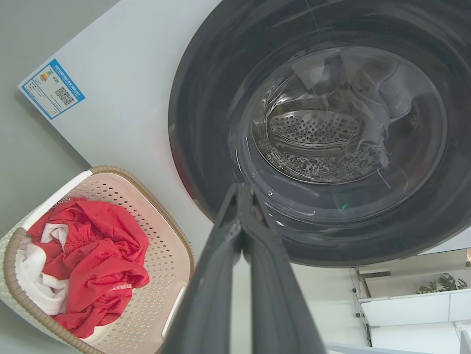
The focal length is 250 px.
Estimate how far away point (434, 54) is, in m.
0.249
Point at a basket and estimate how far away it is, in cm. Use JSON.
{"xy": [135, 334], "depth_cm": 43.9}
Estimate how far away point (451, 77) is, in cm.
25.8
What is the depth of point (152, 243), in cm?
52.1
